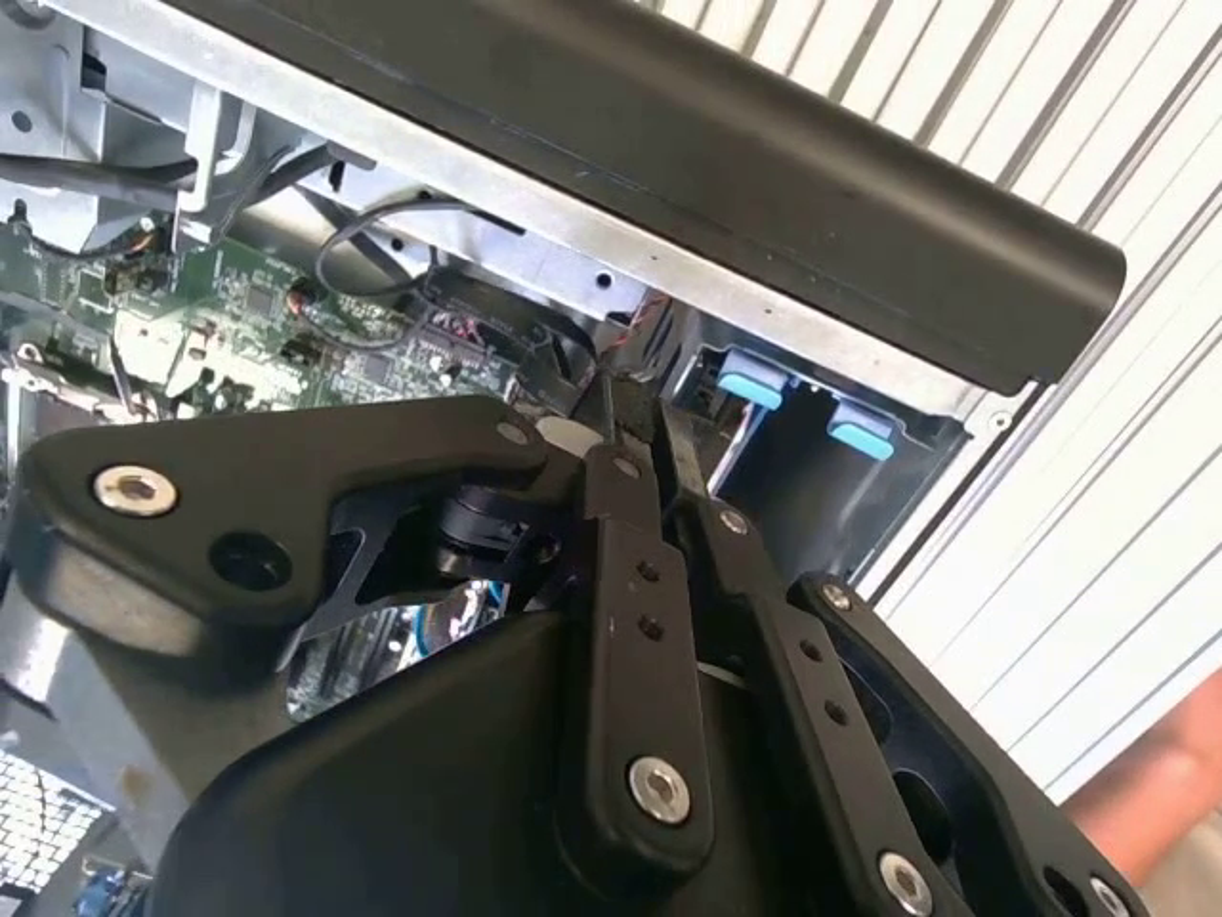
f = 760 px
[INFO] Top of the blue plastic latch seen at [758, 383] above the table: 6.5 inches
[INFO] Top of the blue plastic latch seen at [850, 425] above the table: 6.5 inches
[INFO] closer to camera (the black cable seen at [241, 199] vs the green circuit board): The black cable
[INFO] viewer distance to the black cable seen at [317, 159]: 8.5 inches
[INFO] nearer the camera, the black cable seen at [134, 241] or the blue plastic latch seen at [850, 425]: The blue plastic latch
